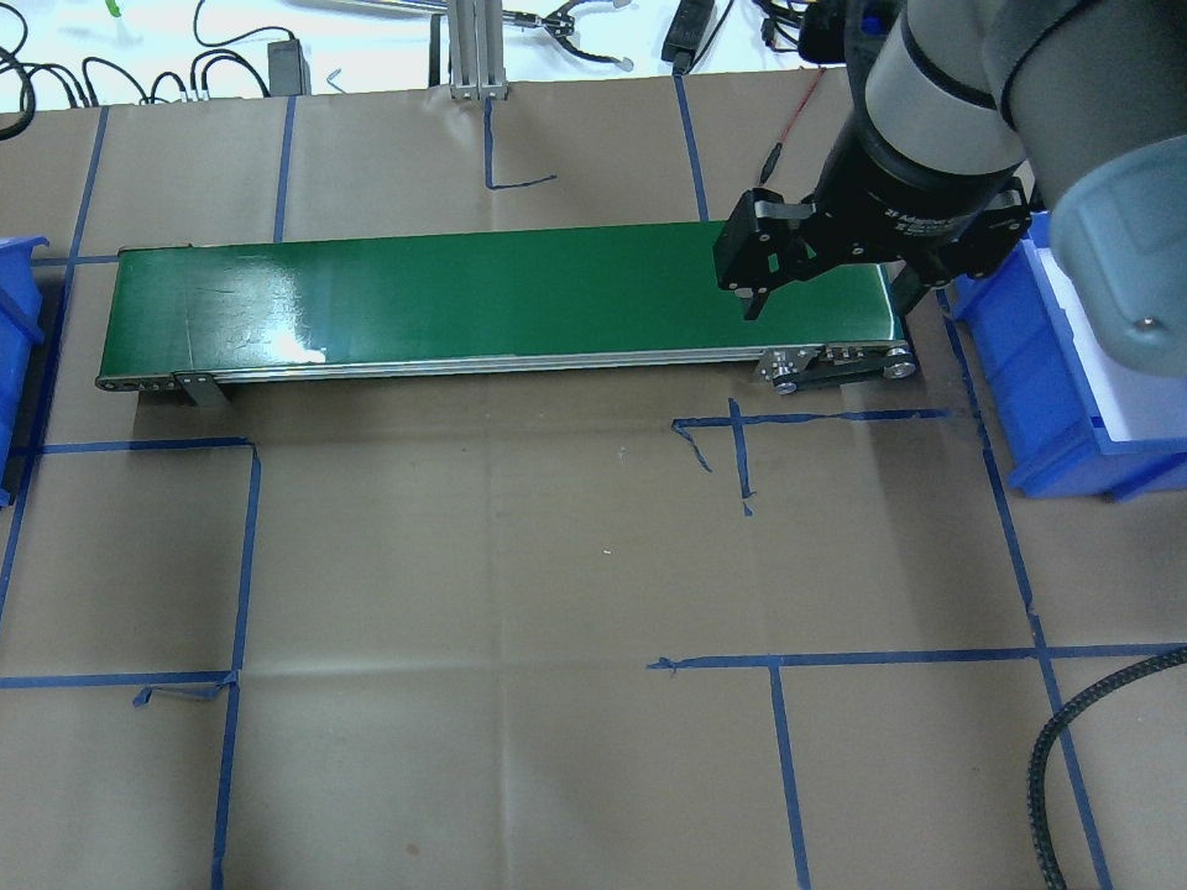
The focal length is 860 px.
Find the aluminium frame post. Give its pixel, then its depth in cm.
(475, 27), 97.4 cm
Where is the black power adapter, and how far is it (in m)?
(289, 76), 1.200 m
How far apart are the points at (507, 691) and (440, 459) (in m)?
0.238
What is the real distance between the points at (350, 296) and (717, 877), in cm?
62.7
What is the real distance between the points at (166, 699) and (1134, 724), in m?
0.853
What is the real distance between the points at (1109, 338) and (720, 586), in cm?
58.3
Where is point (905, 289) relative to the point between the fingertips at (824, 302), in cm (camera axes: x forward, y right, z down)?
-1.5, 4.3, -0.5
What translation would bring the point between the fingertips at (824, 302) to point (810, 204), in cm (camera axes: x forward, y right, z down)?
-8.7, -4.2, -3.7
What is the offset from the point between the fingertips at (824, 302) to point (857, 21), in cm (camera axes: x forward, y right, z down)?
-13.8, -4.0, -10.7
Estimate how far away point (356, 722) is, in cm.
77.4
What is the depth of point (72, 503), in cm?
87.6
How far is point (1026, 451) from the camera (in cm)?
81.8
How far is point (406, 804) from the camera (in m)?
0.743
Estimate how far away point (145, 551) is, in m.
0.853
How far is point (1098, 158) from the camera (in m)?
0.241
